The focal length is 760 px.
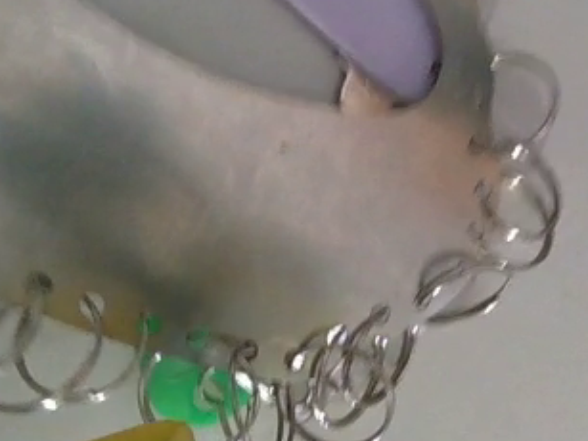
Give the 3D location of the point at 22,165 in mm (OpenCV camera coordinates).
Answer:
(-48, -10, 142)

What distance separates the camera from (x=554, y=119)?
6.69 inches

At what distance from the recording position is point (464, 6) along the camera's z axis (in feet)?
0.518

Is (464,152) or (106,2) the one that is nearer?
(106,2)

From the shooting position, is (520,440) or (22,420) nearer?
(22,420)

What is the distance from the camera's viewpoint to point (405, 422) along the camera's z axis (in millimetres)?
172

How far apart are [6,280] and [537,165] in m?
0.113

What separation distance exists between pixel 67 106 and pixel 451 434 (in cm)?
11.0

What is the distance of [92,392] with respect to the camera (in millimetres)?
153

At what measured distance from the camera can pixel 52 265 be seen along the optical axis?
14.3cm

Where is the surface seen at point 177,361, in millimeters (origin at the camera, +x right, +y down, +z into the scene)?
(-22, 27, 151)

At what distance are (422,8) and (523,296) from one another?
0.072m

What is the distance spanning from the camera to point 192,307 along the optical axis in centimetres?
15.0

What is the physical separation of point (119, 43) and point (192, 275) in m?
0.045

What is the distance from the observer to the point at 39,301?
143mm

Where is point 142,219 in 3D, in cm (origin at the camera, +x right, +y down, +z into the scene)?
(-2.8, 0.0, 14.7)

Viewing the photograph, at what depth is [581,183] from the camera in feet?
0.572

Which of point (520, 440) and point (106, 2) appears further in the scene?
point (520, 440)

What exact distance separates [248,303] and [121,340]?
0.024m

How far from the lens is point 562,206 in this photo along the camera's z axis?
17.4 centimetres

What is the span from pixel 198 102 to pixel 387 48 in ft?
0.133
